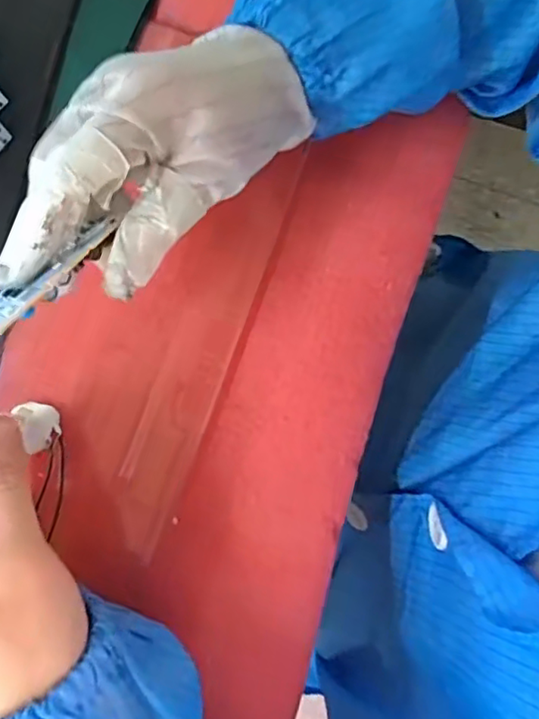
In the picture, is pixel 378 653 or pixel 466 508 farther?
pixel 378 653

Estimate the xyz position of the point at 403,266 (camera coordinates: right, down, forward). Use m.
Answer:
(0.068, -0.052, 0.321)

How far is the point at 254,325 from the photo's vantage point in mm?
309

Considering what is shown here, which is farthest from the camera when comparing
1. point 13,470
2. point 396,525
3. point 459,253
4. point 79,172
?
point 459,253

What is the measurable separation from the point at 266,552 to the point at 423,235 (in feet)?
0.584

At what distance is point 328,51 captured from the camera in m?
0.230

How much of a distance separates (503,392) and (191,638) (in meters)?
0.182

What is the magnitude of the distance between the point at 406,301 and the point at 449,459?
8.0cm

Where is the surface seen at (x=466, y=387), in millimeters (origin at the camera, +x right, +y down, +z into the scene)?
(101, 10, 342)

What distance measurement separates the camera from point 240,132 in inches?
8.34

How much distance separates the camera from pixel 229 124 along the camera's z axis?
0.206 m

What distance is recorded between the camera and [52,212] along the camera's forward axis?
182 millimetres

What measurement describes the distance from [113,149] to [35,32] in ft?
0.757

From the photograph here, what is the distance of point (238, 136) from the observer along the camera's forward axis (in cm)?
21.2

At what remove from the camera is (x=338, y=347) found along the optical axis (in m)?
0.313

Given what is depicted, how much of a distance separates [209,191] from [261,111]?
0.038m

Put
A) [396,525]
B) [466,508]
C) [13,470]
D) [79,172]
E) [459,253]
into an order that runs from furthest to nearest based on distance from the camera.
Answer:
[459,253] > [396,525] > [466,508] > [13,470] > [79,172]

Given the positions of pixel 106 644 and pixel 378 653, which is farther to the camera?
pixel 378 653

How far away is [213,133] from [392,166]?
152mm

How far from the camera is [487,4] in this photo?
0.273 m

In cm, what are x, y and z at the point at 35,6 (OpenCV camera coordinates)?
(-15.3, -23.3, 33.6)

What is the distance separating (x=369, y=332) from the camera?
318mm

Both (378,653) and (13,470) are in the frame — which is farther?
(378,653)
